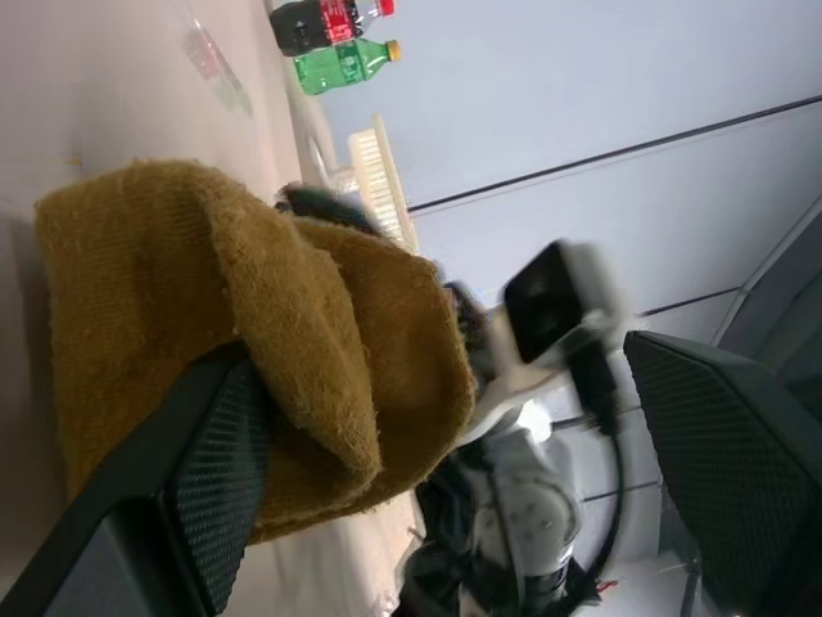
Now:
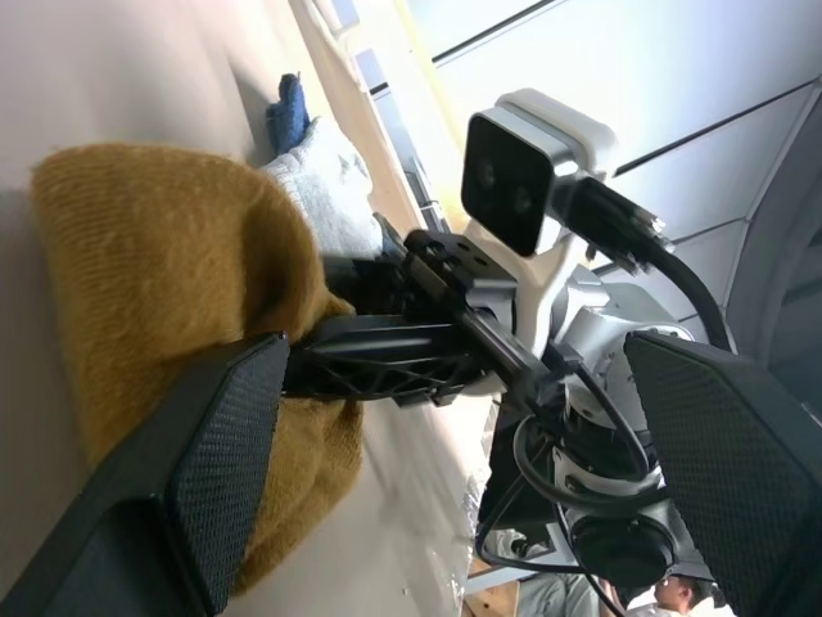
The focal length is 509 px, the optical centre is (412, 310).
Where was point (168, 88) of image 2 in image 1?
hidden
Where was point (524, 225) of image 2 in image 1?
moved
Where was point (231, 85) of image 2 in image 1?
hidden
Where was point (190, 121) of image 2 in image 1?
hidden
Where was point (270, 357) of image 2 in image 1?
on the gripper
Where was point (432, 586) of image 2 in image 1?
out of view
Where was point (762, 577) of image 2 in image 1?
on the gripper
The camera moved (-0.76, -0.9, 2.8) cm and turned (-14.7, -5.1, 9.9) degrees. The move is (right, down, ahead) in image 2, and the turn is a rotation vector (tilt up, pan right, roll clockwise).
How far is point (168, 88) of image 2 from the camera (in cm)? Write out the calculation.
Match in image 1: hidden, so can't triangulate
Estimated depth ≈ 20.0 cm
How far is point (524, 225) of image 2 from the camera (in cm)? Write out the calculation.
Match in image 1: it moved, so can't triangulate
Estimated depth ≈ 16.8 cm
